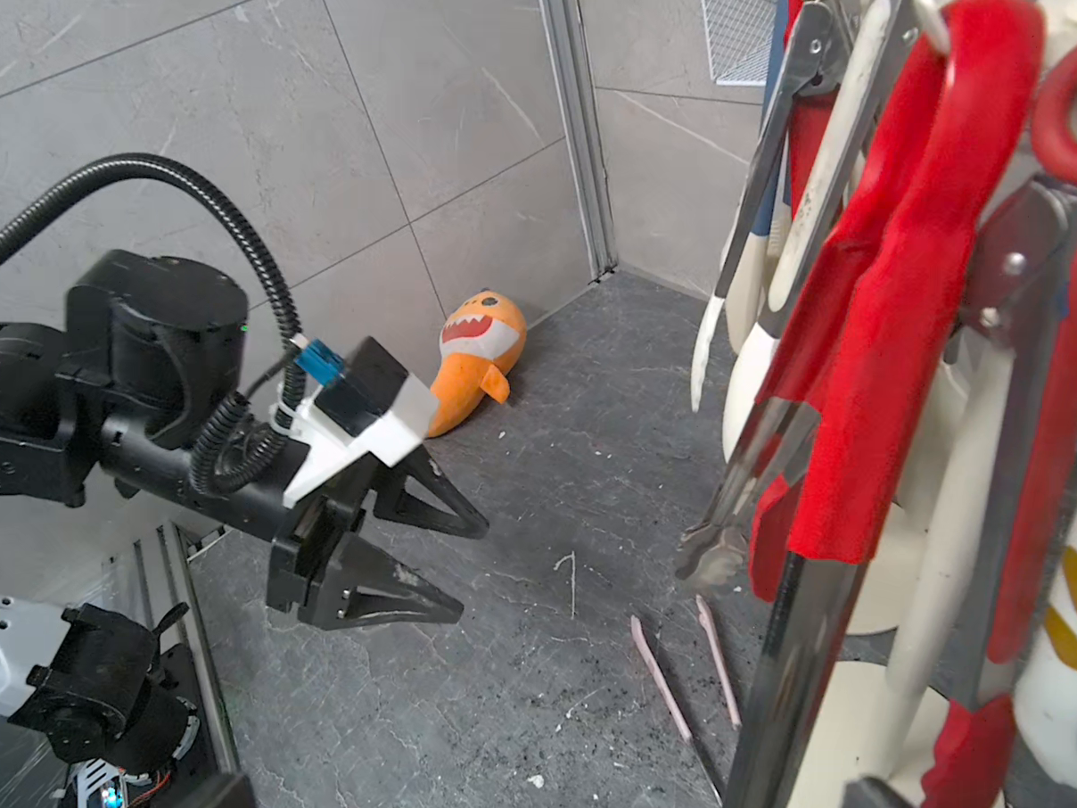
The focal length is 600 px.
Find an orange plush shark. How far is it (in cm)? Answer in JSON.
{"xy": [481, 341], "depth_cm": 73.1}
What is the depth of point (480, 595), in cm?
56.9
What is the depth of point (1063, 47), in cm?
11.7
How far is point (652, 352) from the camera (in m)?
0.751
